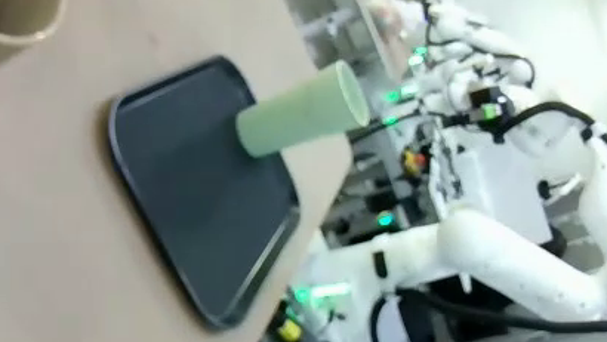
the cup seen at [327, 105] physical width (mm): 67
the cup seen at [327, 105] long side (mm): 173
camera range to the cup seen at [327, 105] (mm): 650
